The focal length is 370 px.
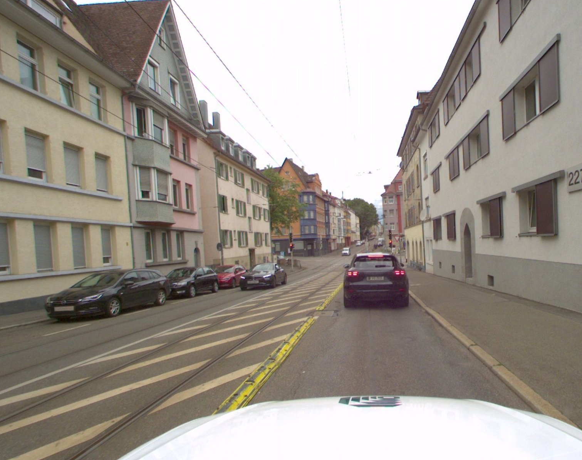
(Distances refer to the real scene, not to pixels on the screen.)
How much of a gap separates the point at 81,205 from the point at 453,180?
16398 millimetres

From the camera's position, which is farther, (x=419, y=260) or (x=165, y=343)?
(x=419, y=260)

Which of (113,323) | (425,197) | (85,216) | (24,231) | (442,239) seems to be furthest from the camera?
(425,197)

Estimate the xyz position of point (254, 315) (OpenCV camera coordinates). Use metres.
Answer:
(-0.96, 2.43, 10.94)

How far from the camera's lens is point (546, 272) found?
311 inches

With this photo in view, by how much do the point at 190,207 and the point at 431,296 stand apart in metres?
20.2

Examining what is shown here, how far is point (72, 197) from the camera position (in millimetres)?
17659

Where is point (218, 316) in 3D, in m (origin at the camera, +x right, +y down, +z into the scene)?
(-2.00, 2.51, 11.45)

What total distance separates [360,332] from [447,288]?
8.91 metres

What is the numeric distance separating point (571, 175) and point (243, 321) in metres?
8.43

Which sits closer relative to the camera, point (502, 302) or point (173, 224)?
point (502, 302)

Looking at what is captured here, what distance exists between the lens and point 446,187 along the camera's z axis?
60.4ft

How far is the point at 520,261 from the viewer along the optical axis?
9.37 metres

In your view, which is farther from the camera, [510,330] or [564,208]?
[564,208]

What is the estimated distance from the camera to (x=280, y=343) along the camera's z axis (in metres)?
7.02

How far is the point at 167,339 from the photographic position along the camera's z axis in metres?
8.27

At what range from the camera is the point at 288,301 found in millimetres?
14230

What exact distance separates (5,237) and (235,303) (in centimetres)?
782

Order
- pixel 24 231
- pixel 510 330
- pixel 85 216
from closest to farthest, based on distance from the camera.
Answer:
pixel 510 330, pixel 24 231, pixel 85 216

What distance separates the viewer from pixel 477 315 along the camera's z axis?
8029mm

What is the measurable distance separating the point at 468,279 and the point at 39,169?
17.6 meters

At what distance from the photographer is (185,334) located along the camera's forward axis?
28.6ft

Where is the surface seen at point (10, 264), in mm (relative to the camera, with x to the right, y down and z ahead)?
(-9304, 1224, 14908)
